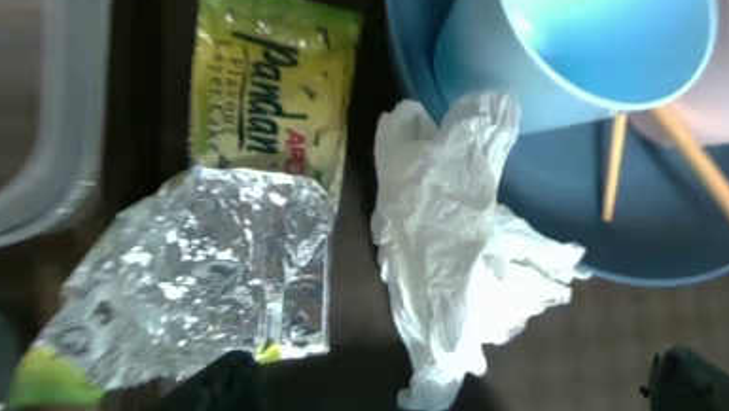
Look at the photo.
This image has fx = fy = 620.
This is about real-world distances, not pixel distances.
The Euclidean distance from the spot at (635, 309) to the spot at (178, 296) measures 18.2 centimetres.
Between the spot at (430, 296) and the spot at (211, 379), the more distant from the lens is the spot at (430, 296).
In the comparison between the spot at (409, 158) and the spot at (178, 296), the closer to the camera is the spot at (409, 158).
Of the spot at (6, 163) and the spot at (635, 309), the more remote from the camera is the spot at (635, 309).
